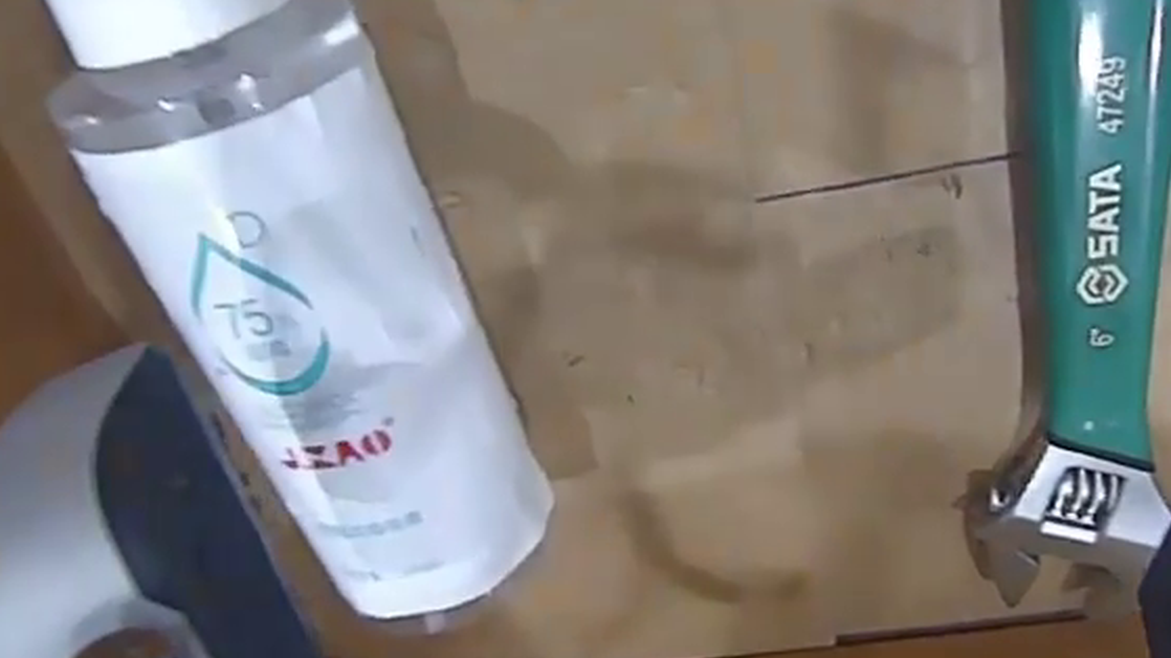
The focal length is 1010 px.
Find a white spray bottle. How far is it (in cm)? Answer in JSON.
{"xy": [227, 118], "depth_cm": 11.5}
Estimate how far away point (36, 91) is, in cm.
14.9
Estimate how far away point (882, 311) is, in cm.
17.4
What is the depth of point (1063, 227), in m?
0.15
